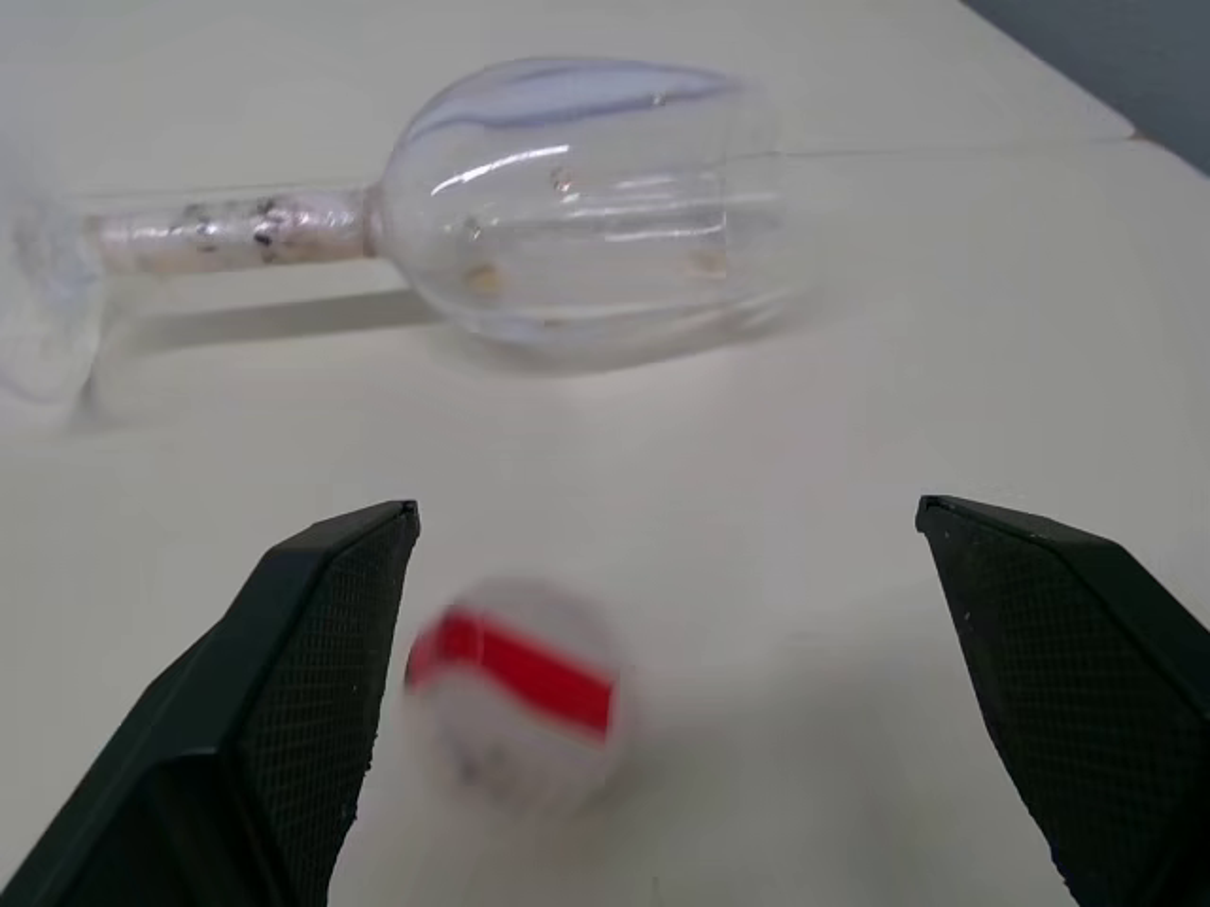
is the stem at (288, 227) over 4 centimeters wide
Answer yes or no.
no
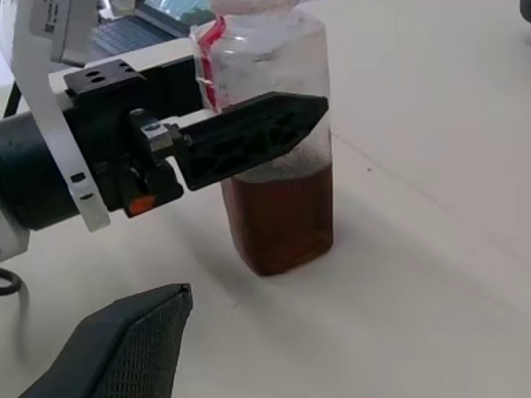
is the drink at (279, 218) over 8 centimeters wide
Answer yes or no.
no
